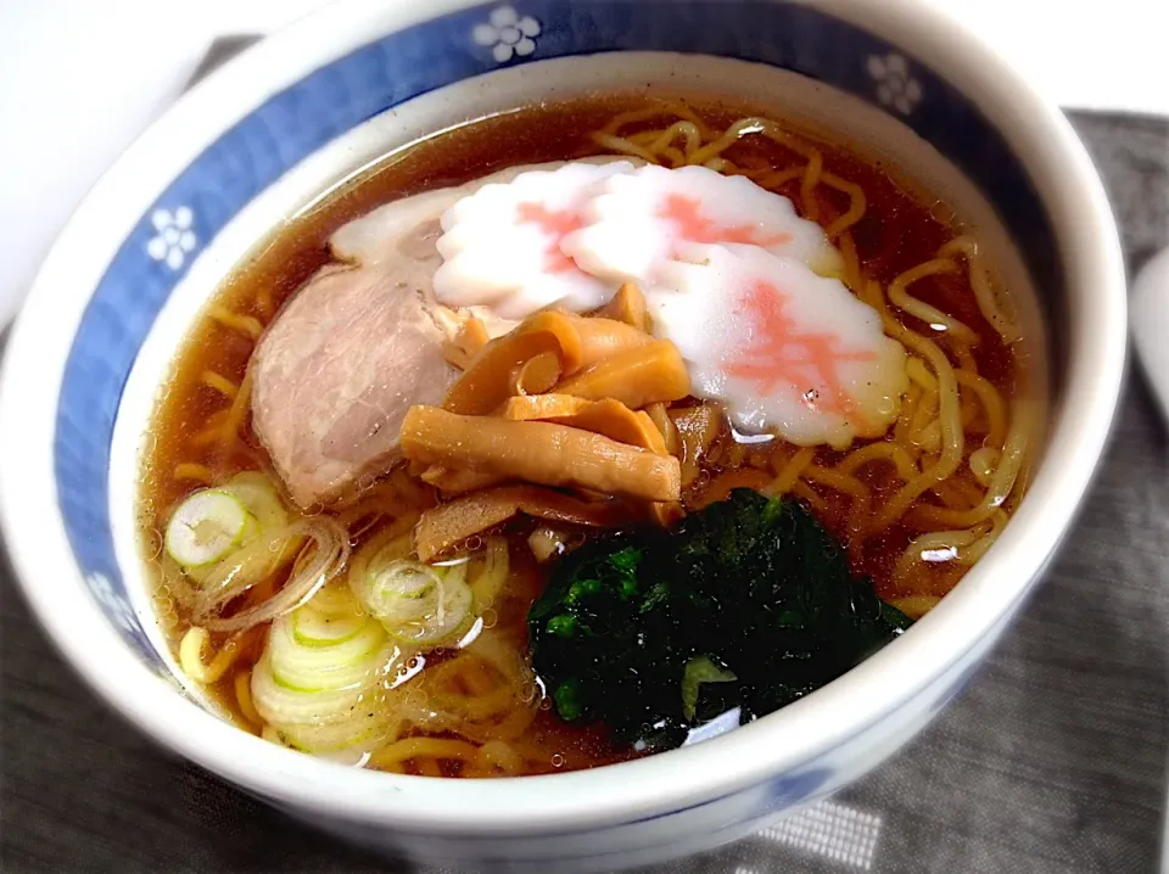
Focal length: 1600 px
How far is the green vegetable at (704, 621) from me, looking through this camera?
a. 280 millimeters b. 526 millimeters
a.

Depth estimate for the chashu pork slice at (361, 347), please.
a. 45 millimeters b. 88 millimeters c. 348 millimeters d. 176 millimeters
c.

Estimate the distance between the camera and point (129, 255).
a. 324 millimeters b. 66 millimeters c. 112 millimeters d. 190 millimeters
a.

Measure the straight-line distance from the green vegetable at (704, 621) to the chashu pork slice at (361, 347).
a. 110 millimeters b. 60 millimeters
a.

